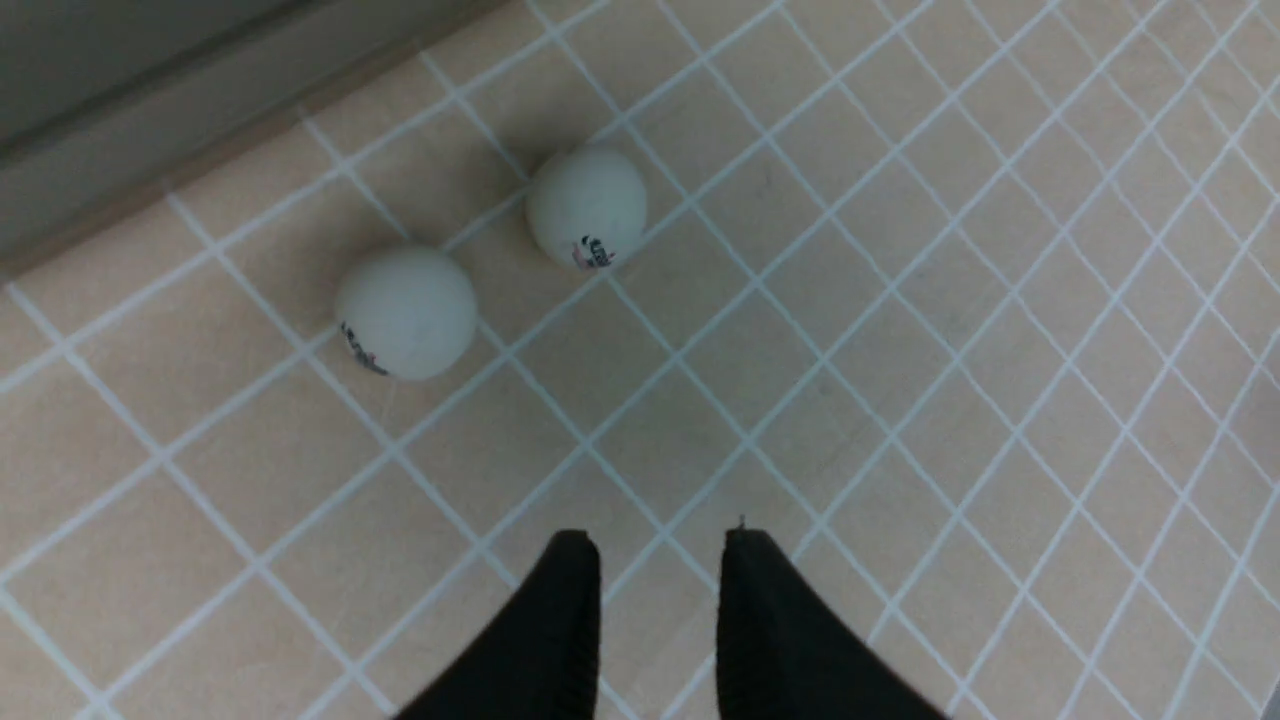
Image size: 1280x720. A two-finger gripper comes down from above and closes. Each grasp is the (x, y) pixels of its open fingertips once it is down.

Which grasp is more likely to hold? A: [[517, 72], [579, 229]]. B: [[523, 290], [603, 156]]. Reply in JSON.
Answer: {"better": "B", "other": "finger_hits_object"}

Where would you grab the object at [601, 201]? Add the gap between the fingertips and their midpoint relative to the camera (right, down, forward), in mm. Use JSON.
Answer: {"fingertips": [[500, 170], [643, 279]], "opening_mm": 61, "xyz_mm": [-24, -50, 309]}

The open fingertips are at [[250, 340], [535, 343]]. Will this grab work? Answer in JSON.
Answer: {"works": true}

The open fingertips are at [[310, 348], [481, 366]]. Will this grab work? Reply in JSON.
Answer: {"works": true}

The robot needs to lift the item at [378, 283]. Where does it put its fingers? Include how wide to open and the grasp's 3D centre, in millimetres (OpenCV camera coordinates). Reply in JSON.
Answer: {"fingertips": [[301, 286], [494, 366]], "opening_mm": 62, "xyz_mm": [-74, -14, 277]}

